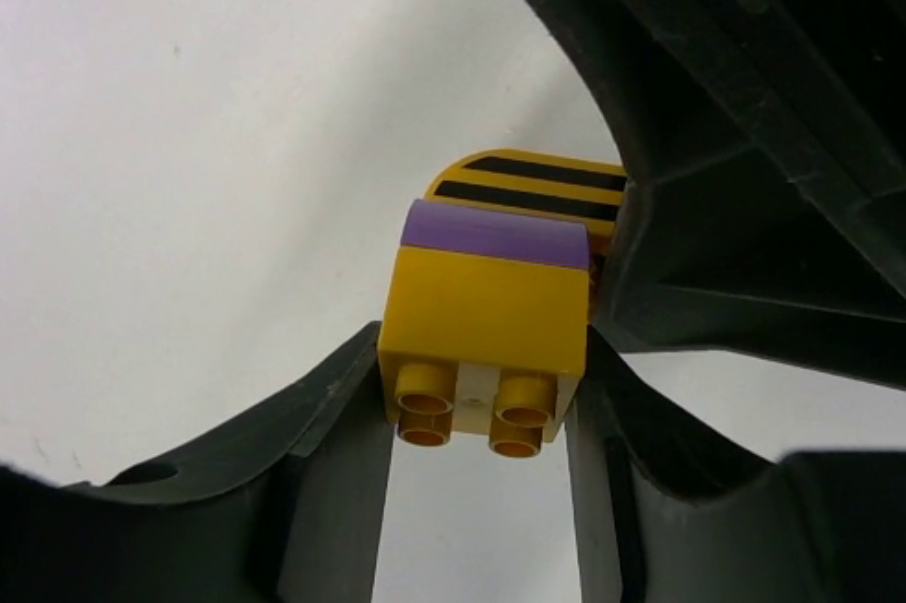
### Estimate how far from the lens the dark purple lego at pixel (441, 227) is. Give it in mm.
Roughly 119 mm.

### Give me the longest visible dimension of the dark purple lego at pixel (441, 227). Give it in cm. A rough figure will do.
close to 3 cm

